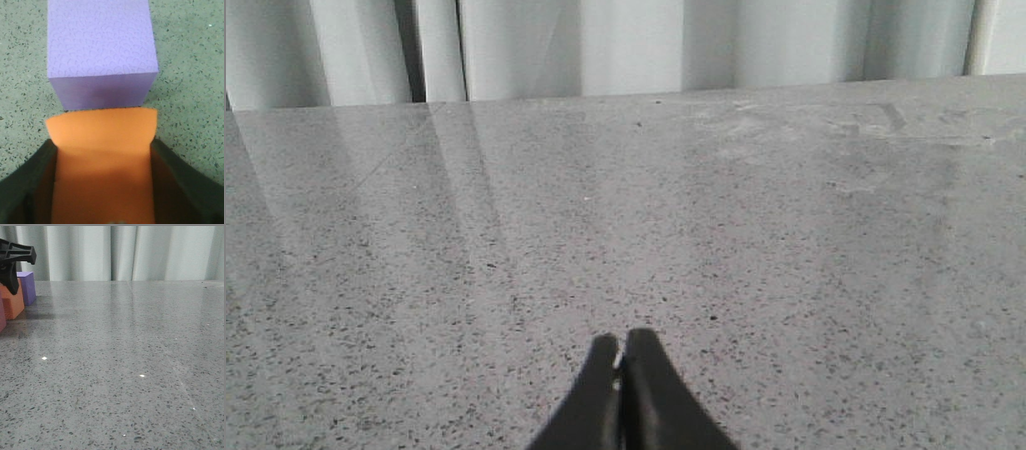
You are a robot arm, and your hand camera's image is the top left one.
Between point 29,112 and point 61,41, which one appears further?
point 29,112

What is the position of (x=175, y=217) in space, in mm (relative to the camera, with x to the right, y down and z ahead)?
(22, 37, 84)

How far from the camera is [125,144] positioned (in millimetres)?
111

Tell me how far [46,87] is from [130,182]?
11.0 cm

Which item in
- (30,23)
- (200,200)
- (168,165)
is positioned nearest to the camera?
(200,200)

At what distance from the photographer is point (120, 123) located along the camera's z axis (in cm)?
11.3

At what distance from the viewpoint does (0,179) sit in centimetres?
16.2

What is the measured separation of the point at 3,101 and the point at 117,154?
115mm

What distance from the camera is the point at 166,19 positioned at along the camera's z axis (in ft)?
0.669

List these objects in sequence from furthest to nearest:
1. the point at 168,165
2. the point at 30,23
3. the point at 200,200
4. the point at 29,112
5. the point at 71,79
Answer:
the point at 30,23
the point at 29,112
the point at 71,79
the point at 168,165
the point at 200,200

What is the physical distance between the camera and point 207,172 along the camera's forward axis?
16.8 centimetres

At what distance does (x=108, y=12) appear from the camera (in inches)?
5.23

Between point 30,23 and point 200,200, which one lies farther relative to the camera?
point 30,23

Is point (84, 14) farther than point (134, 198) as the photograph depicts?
Yes

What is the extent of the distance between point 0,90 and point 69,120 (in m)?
0.100

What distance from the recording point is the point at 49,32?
0.422 feet

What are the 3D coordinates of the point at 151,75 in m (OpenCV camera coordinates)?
(0.022, -0.020, 0.127)

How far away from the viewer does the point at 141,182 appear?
0.354 feet

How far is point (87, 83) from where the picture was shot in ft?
0.425

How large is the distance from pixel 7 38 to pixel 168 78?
14.2 centimetres

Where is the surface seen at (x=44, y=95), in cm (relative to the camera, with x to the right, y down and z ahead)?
(-5.3, -1.3, 18.0)

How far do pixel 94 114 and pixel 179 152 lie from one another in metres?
0.087
